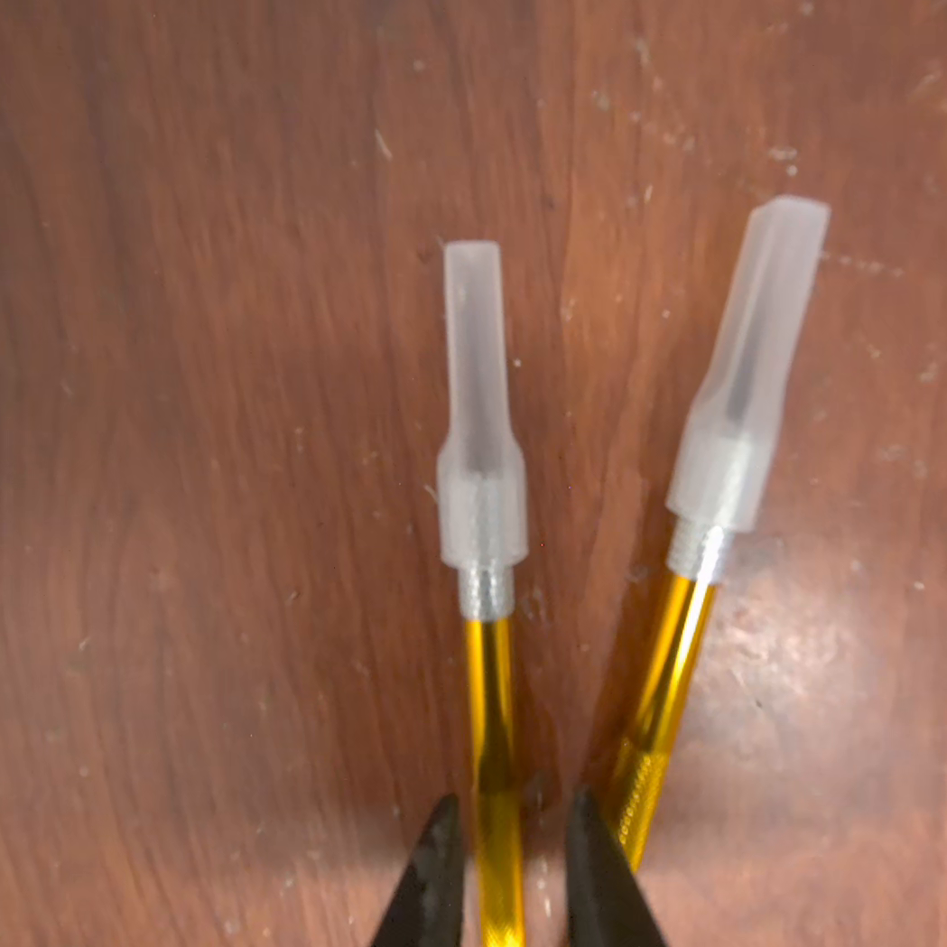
From the jaws, how far left or right is the gold knives @ (496, 735)? 0.4 cm to the left.
In the gripper's frame of reference, is the gold knives @ (496, 735) up or down from the jaws' axis, and how much? 0.9 cm up.
Checking: how far is the gold knives @ (496, 735) from my camera right now? 9.7 cm.
